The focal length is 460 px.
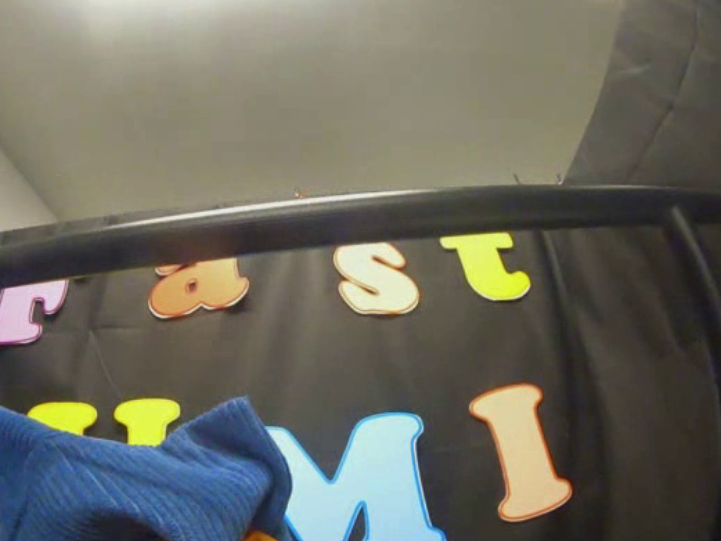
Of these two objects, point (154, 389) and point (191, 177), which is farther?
point (191, 177)

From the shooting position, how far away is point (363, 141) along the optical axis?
8.378 ft

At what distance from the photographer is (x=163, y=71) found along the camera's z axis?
76.10 inches

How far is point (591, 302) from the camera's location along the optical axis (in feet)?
3.12

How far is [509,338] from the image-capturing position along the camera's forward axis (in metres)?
0.99

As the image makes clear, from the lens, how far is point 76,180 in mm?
2354

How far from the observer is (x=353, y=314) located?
40.02 inches

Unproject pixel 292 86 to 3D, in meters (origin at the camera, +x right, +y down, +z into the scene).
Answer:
(-0.286, -1.118, 2.180)

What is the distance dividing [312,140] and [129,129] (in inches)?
41.57

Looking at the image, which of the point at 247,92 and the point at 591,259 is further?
the point at 247,92

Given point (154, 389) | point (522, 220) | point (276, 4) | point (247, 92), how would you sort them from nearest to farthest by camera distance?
point (522, 220) < point (154, 389) < point (276, 4) < point (247, 92)

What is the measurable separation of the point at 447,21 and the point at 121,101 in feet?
5.96

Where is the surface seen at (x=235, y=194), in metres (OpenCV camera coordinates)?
(-0.777, -0.569, 2.749)

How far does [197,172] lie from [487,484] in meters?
2.47

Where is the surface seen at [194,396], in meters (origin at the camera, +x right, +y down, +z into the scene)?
(-0.327, 0.290, 0.815)

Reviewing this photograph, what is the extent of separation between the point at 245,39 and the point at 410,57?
84.6 cm

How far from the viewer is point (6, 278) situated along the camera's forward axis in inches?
5.03

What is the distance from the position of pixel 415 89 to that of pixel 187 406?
2195 millimetres

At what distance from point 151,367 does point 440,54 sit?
221.2 centimetres

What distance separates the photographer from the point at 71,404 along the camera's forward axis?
0.76 metres

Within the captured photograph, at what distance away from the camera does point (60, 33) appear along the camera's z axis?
5.108ft

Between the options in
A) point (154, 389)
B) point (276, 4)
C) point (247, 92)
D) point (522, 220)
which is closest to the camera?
point (522, 220)

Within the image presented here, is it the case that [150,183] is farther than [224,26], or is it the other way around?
[150,183]
